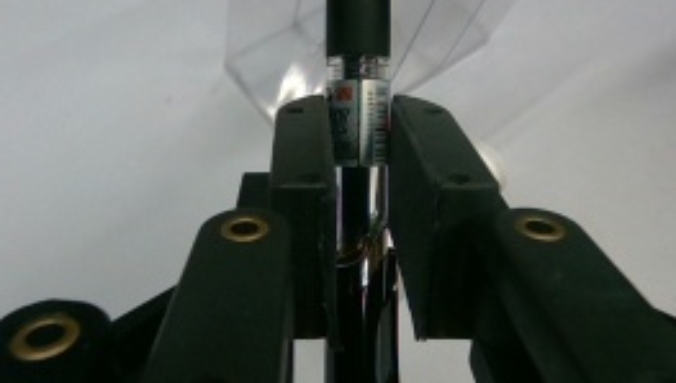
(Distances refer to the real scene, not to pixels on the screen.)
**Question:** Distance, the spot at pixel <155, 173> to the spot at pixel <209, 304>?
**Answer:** 0.165 meters

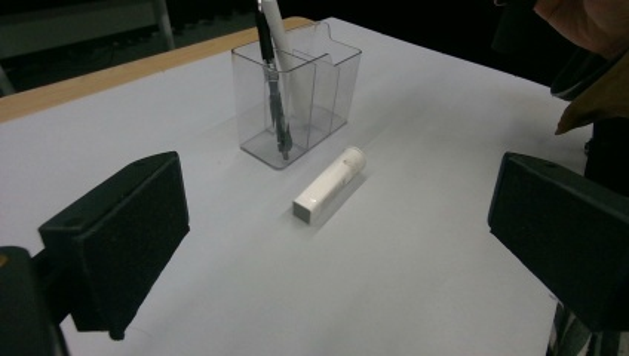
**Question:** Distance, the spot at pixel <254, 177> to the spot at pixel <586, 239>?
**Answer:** 0.265 meters

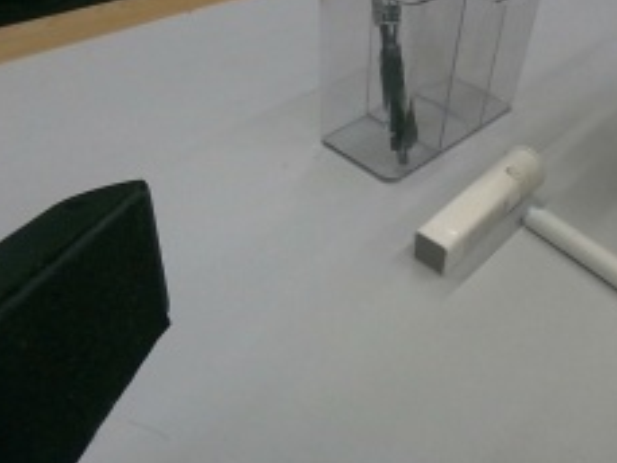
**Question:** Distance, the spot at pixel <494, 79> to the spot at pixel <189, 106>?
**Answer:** 0.188 meters

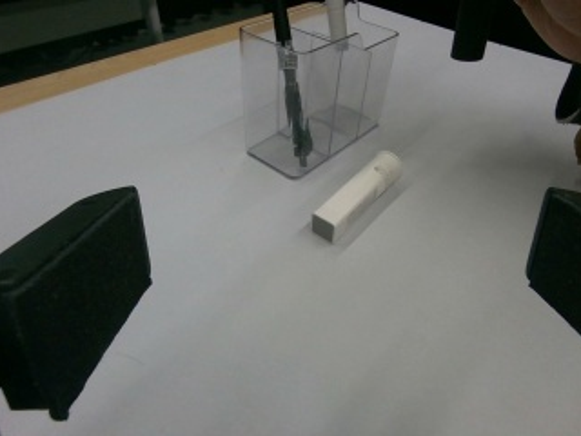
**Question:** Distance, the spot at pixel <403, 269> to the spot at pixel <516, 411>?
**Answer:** 0.096 meters

